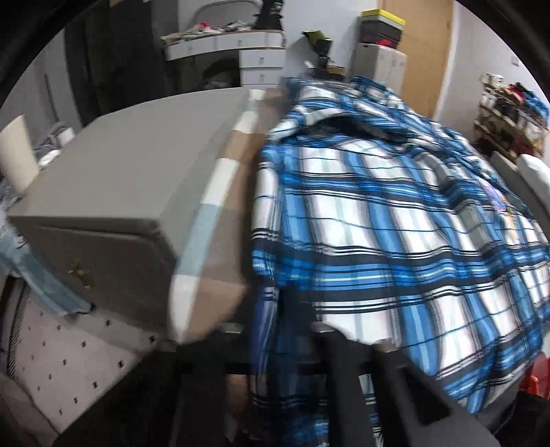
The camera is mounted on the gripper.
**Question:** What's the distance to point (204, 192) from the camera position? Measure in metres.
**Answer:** 0.181 m.

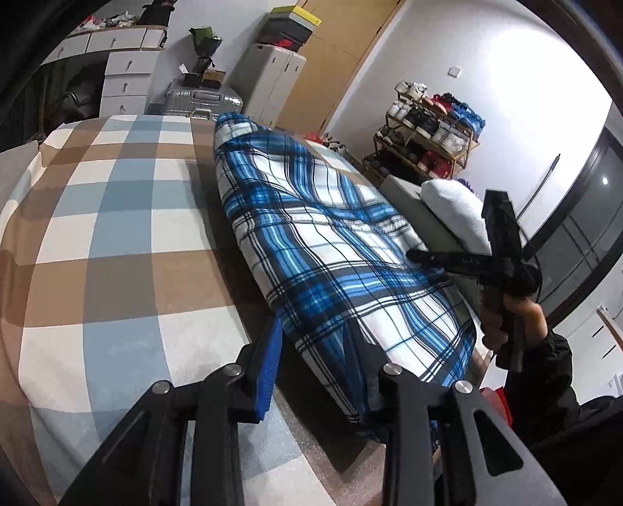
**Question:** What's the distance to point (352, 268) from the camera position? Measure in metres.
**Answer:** 0.187 m.

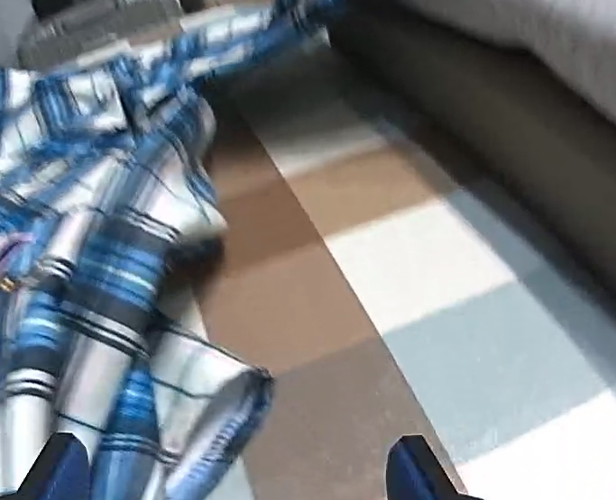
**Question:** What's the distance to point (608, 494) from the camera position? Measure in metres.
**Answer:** 0.156 m.

